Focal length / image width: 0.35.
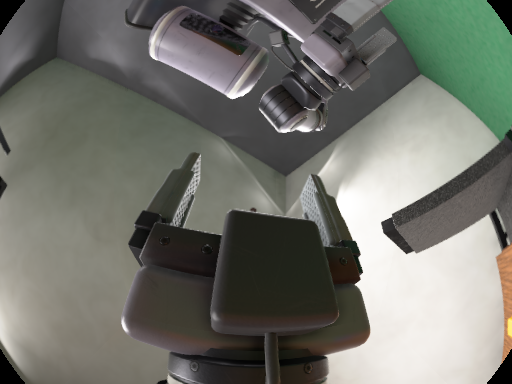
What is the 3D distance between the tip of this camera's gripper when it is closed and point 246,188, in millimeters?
2464

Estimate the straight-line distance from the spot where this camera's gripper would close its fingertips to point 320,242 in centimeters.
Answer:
11.2

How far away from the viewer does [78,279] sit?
2.895ft

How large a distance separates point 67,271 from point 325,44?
2.039 m

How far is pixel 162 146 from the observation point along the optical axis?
6.774 feet

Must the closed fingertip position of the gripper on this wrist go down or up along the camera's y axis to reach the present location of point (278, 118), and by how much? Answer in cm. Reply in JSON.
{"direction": "up", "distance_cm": 8.8}

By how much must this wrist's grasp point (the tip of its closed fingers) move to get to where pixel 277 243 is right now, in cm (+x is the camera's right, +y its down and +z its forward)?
(0.8, 2.8, -10.9)

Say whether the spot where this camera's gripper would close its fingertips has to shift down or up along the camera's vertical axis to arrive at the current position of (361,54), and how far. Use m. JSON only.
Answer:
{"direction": "up", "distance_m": 0.196}

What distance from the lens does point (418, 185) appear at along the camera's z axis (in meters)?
1.220

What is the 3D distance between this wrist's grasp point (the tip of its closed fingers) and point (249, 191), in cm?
247.0

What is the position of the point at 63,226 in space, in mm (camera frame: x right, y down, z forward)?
(-1781, 319, 963)

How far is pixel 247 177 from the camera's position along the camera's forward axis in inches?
107.82

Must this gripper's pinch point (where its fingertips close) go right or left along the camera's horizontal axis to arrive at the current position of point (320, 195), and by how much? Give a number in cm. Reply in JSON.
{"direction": "right", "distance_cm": 5.0}

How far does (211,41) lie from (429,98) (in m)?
2.537

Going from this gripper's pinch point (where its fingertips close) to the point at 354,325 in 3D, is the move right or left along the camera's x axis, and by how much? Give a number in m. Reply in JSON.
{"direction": "right", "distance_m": 0.039}

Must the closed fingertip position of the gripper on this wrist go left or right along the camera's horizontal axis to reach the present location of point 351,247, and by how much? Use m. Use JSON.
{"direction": "right", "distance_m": 0.057}

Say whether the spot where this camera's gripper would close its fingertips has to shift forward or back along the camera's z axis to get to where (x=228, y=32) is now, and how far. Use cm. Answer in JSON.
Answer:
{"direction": "forward", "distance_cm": 7.4}

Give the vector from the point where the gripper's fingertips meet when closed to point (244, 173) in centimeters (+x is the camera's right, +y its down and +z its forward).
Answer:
(-17.3, -26.8, 258.3)

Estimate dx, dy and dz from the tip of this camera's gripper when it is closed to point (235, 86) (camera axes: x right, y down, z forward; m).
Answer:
(-0.036, -0.180, 0.134)

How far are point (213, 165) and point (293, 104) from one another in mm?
2325
